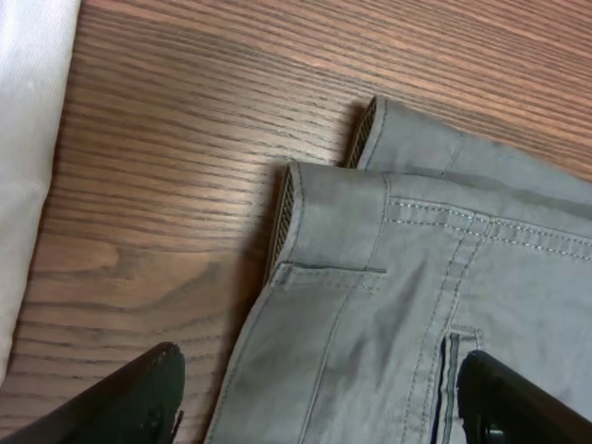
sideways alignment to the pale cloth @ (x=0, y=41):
left: 0.105m
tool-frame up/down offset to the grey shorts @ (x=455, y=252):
down: 0.022m
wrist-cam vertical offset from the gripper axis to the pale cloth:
up: 0.069m
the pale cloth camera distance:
0.128m
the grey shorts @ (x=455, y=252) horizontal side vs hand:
right
